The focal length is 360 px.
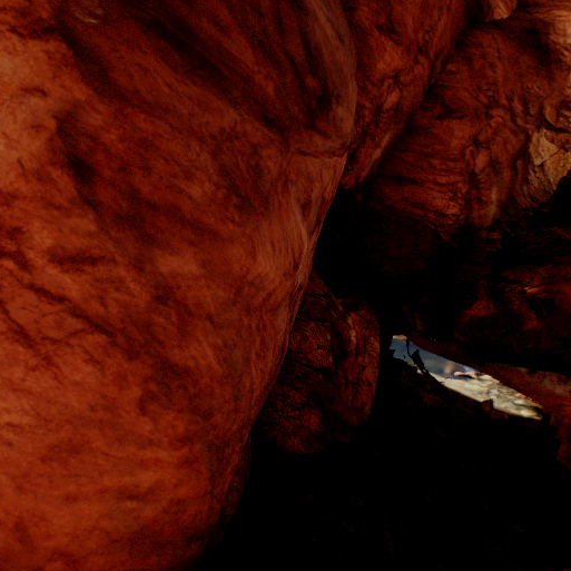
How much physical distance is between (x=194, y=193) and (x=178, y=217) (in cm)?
56

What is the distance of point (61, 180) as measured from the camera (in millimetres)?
6186

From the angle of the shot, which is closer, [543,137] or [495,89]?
[495,89]

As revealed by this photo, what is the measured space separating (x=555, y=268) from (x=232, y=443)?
1151cm

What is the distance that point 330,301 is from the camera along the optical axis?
1587 centimetres

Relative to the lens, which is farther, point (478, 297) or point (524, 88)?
point (524, 88)

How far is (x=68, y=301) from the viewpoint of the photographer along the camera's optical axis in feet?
20.5

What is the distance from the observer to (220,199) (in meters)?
7.37

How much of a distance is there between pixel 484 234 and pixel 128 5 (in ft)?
47.4

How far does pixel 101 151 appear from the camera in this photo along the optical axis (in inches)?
256

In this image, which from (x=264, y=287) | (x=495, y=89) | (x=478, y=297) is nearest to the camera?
(x=264, y=287)

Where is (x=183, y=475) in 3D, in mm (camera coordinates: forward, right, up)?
(7056, -2052, -3841)

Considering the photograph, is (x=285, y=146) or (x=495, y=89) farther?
(x=495, y=89)

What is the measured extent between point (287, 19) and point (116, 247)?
7285 millimetres

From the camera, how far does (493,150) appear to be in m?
16.4

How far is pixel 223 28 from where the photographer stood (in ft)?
27.9

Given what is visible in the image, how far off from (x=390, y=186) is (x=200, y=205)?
12.9 m

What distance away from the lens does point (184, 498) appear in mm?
7166

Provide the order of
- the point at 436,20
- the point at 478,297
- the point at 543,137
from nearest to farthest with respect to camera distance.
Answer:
the point at 478,297, the point at 436,20, the point at 543,137

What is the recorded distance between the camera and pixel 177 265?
7093 millimetres

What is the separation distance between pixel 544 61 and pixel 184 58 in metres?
17.7

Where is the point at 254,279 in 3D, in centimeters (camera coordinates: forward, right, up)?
(820, -70, 11)

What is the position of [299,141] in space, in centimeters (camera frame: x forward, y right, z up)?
(1007, 42, 396)
